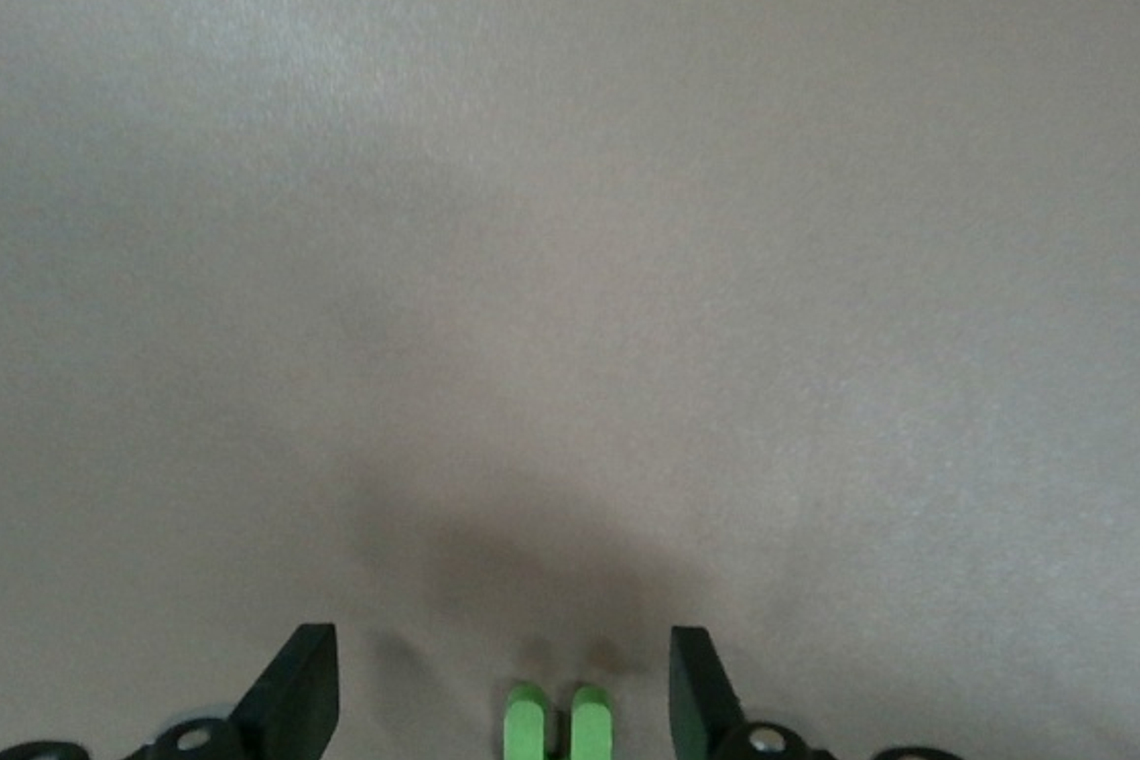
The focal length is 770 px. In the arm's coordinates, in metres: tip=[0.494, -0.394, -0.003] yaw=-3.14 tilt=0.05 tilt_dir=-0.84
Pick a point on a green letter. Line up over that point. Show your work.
Green letter: at (591, 751)
Where the gripper would land: (502, 683)
Error right in the picture ≈ 0.019 m
Error up in the picture ≈ -0.011 m
Picture right, in the arm's axes = (cos(yaw), sin(yaw)) = (cos(-3.14), sin(-3.14)) = (-1.000, -0.002)
Picture up, in the arm's axes = (-sin(yaw), cos(yaw)) = (0.002, -1.000)
Move = error right * picture right + error up * picture up = 0.019 * (-1.000, -0.002) + (-0.011) * (0.002, -1.000) = (-0.019, 0.011) m
New position = tip + move = (0.494, -0.394) + (-0.019, 0.011) = (0.475, -0.383) m
Length of the move = sqrt((-0.019)^2 + 0.011^2) = 0.022 m
Lined up already (within 0.02 m)? 0.022 >= 0.02, so no
